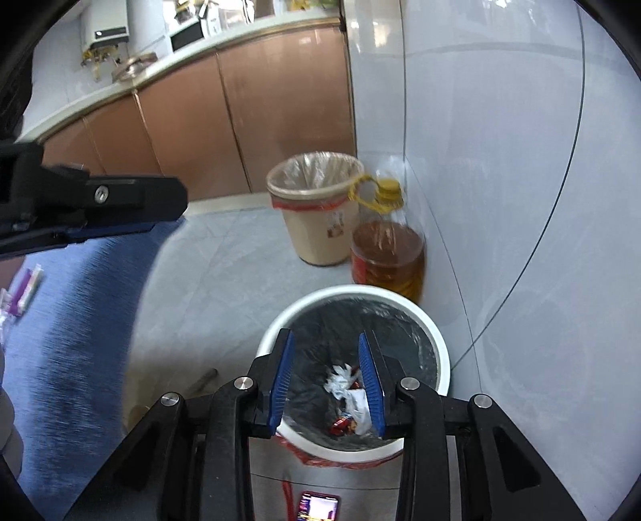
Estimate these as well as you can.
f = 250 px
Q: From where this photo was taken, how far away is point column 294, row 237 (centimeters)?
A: About 74.1 cm.
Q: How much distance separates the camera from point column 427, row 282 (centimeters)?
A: That's 48.4 cm.
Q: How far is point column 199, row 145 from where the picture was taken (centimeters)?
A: It's roughly 84.9 cm from the lens.
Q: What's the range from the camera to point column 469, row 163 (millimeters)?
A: Somewhere near 243 mm.
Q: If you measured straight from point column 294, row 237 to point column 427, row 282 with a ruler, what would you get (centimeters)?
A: I get 41.8 cm.
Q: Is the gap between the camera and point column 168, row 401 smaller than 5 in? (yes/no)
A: yes
